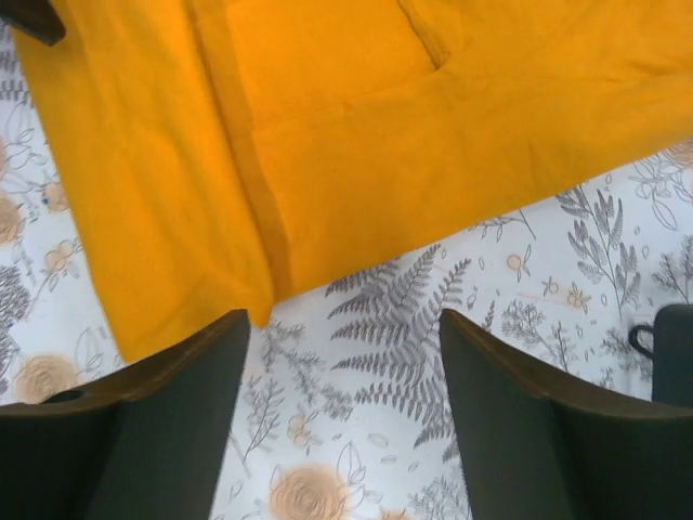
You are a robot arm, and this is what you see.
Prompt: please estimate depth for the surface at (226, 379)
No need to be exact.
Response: 5 inches

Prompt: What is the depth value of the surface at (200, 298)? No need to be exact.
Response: 9 inches

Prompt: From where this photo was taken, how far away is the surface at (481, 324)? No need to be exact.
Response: 10 inches

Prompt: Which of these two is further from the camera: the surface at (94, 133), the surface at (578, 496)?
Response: the surface at (94, 133)

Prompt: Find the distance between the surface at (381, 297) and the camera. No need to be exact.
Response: 10 inches

